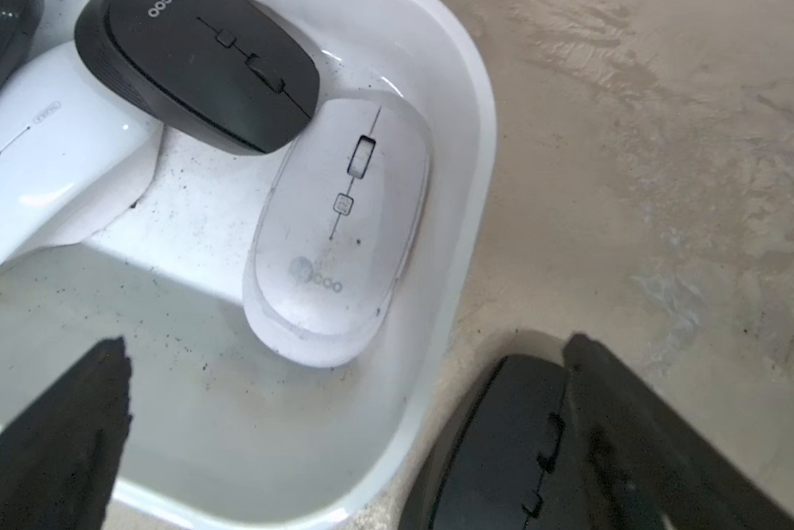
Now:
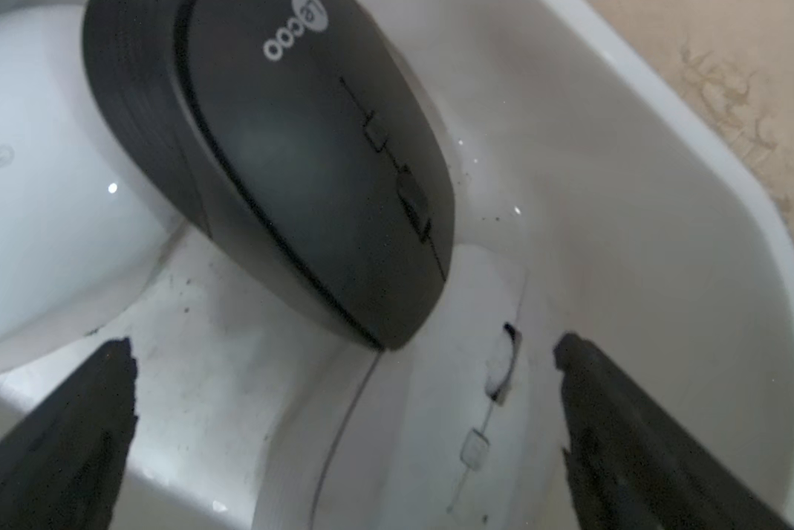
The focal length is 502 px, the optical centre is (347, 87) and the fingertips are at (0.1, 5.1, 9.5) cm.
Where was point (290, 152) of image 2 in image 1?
[177, 59]
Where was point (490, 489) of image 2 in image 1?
[358, 224]
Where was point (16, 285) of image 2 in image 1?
[75, 161]
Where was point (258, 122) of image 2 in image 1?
[154, 48]
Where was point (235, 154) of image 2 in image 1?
[147, 67]
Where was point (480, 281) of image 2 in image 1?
[343, 116]
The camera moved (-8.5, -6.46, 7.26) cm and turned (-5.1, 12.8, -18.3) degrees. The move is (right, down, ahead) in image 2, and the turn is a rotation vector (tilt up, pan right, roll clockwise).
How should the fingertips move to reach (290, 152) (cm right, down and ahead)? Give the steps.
Match in image 1: (177, 59)
Lens distortion: small
Without the rotation = (177, 59) rotated by (5.1, -12.8, 18.3) degrees = (66, -69)
Disparity in x = 66 - 290 = -224 px
Pixels from centre = 66 - 347 = -281 px
Depth = (focal length × move right - pixels from centre × move ahead) / disparity = (502 × (-8.5) - (-281) × 7.26) / (-224) = (-4267 - (-2040.06)) / (-224) = -2226.94 / (-224) = 9.9 cm
Right of the camera = (x - centre x) × depth / focal length = (290 - 347) × 9.9 / 502 = -1.1 cm
Down from the camera = (y - centre y) × depth / focal length = (152 - 87) × 9.9 / 502 = 1.3 cm
Offset = (right, down, depth) - fingertips = (-1.1, 1.3, 9.9) - (0.1, 5.1, 9.5) = (-1.2, -3.8, 0.4) cm
Between the fingers? no
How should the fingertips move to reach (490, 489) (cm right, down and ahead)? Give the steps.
Match in image 1: (358, 224)
Lens distortion: small
Without the rotation = (358, 224) rotated by (5.1, -12.8, 18.3) degrees = (210, 159)
Disparity in y = 159 - 489 = -330 px
Pixels from centre = 159 - 87 = 72 px
Depth = (focal length × move down - pixels from centre × move ahead) / disparity = (502 × (-6.46) - 72 × 7.26) / (-330) = (-3242.92 - 522.72) / (-330) = -3765.64 / (-330) = 11.4 cm
Right of the camera ≈ 3.3 cm
Down from the camera ≈ 8.5 cm
Offset = (right, down, depth) - fingertips = (3.3, 8.5, 11.4) - (0.1, 5.1, 9.5) = (3.2, 3.4, 1.9) cm
Between the fingers? no
